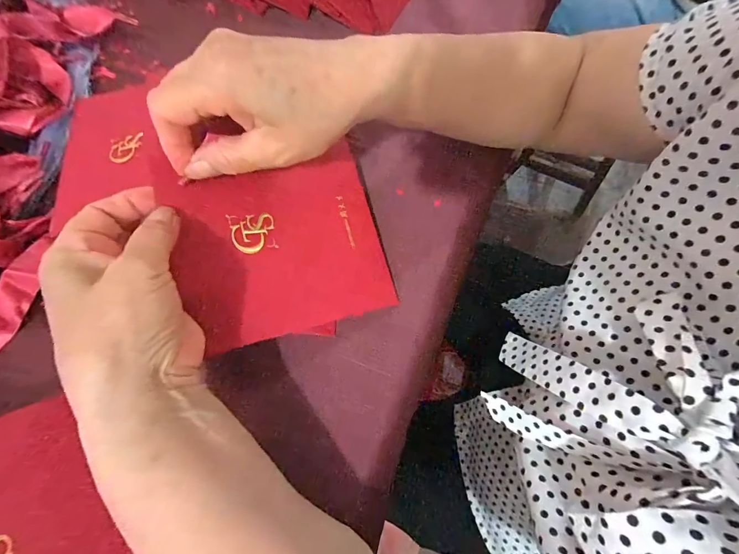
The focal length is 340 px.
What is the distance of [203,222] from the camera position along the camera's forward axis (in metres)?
0.211

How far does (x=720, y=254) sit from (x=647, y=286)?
0.039 metres

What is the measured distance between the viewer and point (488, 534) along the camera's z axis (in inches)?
13.24

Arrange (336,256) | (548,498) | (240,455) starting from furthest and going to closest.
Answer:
(336,256)
(548,498)
(240,455)

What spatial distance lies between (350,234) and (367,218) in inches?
0.75

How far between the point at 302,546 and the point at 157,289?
0.140 metres

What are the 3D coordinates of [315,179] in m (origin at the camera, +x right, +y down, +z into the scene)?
(-0.040, -0.072, 0.251)

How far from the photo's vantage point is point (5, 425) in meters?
0.186

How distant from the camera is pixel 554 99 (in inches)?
9.78

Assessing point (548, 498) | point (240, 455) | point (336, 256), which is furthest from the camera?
point (336, 256)

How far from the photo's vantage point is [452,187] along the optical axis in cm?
27.8

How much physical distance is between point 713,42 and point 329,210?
0.771 ft

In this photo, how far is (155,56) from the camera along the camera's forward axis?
1.058 ft

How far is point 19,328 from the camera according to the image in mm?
240

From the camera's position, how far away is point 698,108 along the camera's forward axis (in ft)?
0.620

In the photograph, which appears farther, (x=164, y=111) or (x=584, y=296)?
(x=584, y=296)

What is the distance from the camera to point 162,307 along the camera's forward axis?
6.05 inches

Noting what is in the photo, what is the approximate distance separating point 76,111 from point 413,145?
0.947 ft

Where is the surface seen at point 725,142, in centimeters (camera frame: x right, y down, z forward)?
(16.9, -6.4, 16.2)

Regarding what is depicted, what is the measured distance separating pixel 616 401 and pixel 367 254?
0.546ft

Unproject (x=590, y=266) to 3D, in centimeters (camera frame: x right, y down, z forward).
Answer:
(16.1, -0.8, 24.9)

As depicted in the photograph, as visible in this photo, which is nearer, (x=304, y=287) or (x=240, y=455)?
(x=240, y=455)
